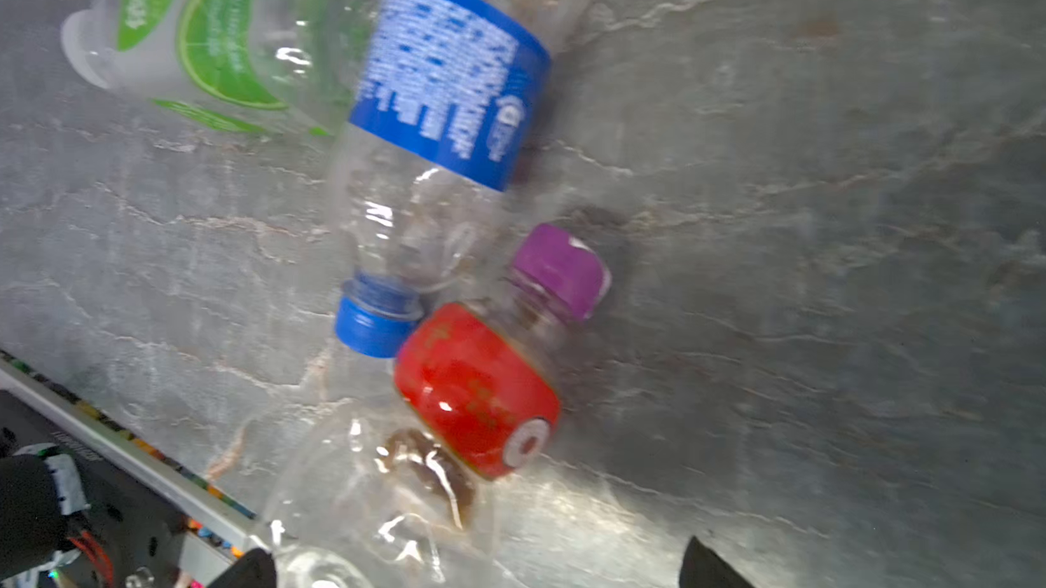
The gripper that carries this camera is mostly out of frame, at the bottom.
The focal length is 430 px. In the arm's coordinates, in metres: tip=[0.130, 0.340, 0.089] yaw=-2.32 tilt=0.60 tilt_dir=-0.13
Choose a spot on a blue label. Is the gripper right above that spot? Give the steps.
Blue label: at (456, 67)
Going straight down, the gripper lands at: (546, 466)
Offset right in the image ≈ -0.013 m
Offset up in the image ≈ 0.119 m
Image right, in the arm's axes = (cos(yaw), sin(yaw)) = (cos(-2.32), sin(-2.32)) = (-0.681, -0.732)
Image up, in the arm's axes = (-sin(yaw), cos(yaw)) = (0.732, -0.681)
Move = offset right · image right + offset up · image up = -0.013 · (-0.681, -0.732) + 0.119 · (0.732, -0.681) = (0.096, -0.072) m
Target = tip + move = (0.130, 0.340) + (0.096, -0.072) = (0.226, 0.268) m
Distance to move = √(0.096² + (-0.072)²) = 0.120 m
Lined up (within 0.02 m)? 0.120 ≥ 0.02, so no
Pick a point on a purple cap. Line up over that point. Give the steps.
Purple cap: at (554, 257)
Going straight down, the gripper lands at: (546, 466)
Offset right in the image ≈ 0.009 m
Offset up in the image ≈ 0.071 m
Image right, in the arm's axes = (cos(yaw), sin(yaw)) = (cos(-2.32), sin(-2.32)) = (-0.681, -0.732)
Image up, in the arm's axes = (-sin(yaw), cos(yaw)) = (0.732, -0.681)
Move = offset right · image right + offset up · image up = 0.009 · (-0.681, -0.732) + 0.071 · (0.732, -0.681) = (0.046, -0.055) m
Target = tip + move = (0.130, 0.340) + (0.046, -0.055) = (0.176, 0.285) m
Distance to move = √(0.046² + (-0.055)²) = 0.072 m
Already lined up (within 0.02 m)? 0.072 ≥ 0.02, so no
